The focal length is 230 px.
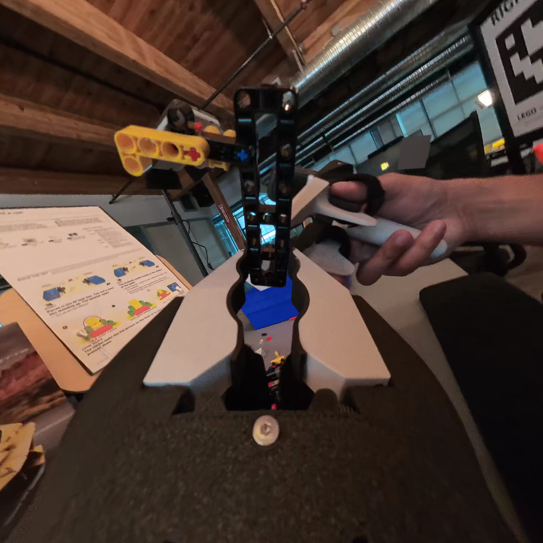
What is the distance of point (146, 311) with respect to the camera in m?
0.515

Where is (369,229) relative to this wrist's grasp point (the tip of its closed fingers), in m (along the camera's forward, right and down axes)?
(0.061, 0.092, -0.025)

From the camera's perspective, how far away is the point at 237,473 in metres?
0.044

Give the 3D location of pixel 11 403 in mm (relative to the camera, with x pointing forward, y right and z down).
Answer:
(292, -334, 170)

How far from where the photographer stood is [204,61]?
2.999 metres

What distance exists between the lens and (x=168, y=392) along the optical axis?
60 millimetres

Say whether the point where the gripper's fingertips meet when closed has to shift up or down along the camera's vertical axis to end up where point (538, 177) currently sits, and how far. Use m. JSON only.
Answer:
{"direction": "up", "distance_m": 0.066}

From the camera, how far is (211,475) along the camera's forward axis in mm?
43

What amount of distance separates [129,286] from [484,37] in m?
0.995

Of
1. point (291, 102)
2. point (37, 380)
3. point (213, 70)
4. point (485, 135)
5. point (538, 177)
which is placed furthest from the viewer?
point (485, 135)

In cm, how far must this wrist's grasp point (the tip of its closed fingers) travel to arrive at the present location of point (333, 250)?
7.7

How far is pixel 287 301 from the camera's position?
582mm

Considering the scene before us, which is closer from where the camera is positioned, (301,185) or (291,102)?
(291,102)

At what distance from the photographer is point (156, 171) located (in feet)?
2.792

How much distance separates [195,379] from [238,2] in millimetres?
3860

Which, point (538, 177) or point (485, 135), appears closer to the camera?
point (538, 177)

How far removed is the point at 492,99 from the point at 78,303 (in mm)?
1052

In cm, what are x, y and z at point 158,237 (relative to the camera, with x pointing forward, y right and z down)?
(487.1, -241.0, -73.5)

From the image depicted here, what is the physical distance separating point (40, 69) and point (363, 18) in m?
3.541

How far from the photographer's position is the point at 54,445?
30.9cm

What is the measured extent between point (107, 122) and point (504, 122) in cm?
427.5

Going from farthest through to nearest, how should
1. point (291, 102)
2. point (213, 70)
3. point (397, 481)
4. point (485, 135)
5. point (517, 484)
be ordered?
point (485, 135) → point (213, 70) → point (517, 484) → point (291, 102) → point (397, 481)

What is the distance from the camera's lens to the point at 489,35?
0.504 m

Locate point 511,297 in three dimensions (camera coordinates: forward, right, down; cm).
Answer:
(26.1, 27.5, 2.9)

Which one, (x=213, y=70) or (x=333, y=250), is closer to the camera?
(x=333, y=250)

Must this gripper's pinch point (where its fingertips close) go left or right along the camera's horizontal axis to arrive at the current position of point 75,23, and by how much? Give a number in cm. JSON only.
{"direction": "left", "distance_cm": 152.8}

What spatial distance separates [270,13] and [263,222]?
3.508 metres
